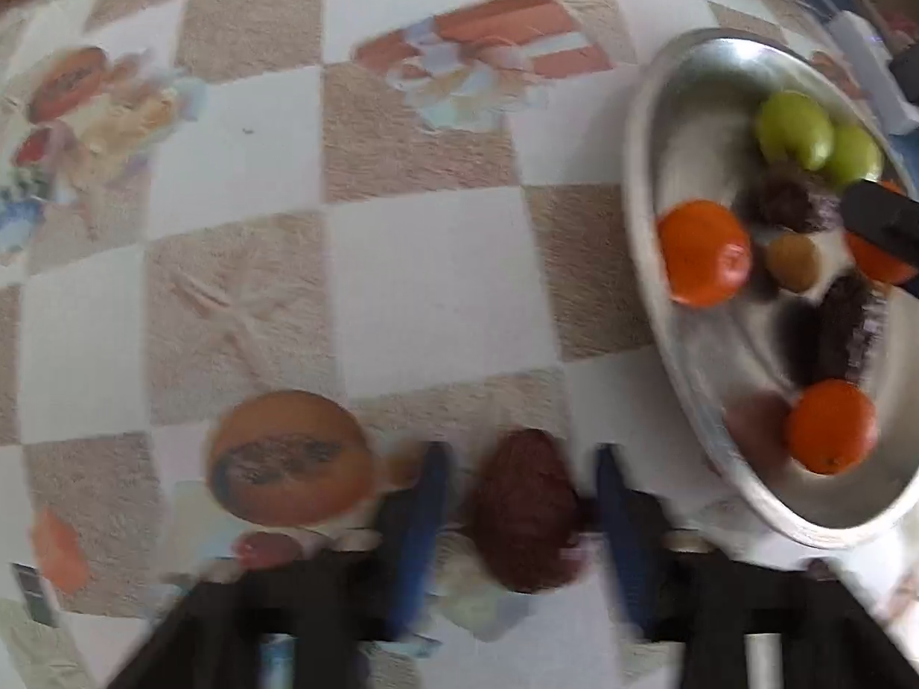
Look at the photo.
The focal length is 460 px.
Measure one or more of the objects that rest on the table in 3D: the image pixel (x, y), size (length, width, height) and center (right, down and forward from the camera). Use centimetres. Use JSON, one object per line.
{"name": "dark red fruit", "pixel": [525, 521], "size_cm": [4.2, 2.6, 2.5], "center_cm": [1.5, 4.5, 11.8]}

